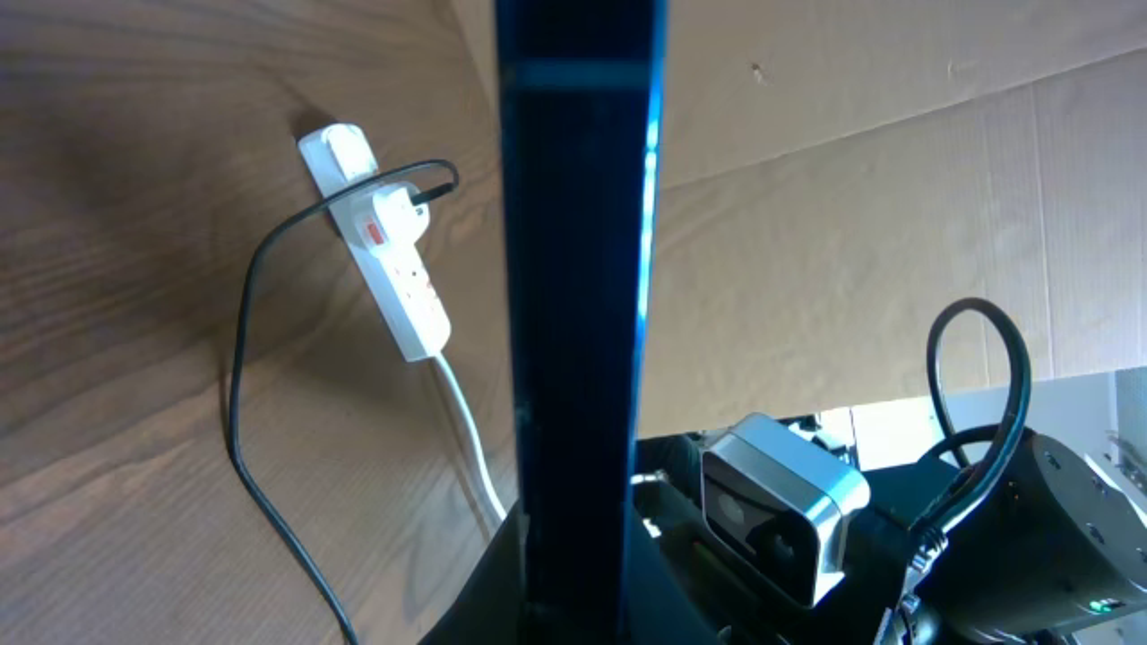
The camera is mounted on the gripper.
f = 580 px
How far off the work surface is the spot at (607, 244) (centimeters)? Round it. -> 30 centimeters.
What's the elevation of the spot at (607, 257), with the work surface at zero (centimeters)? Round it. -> 30 centimeters.
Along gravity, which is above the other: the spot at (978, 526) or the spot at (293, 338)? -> The spot at (978, 526).
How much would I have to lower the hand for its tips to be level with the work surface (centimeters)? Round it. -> 27 centimeters.
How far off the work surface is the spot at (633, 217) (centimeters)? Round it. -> 30 centimeters.
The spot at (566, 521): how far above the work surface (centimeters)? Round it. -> 29 centimeters.
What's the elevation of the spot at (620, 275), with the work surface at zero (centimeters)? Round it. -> 30 centimeters.
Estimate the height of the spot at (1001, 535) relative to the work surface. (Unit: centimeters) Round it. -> 37 centimeters.
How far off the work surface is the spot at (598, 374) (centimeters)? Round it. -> 30 centimeters.
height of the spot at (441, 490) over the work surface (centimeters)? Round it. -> 0 centimeters.
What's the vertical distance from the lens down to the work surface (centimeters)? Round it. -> 31 centimeters.
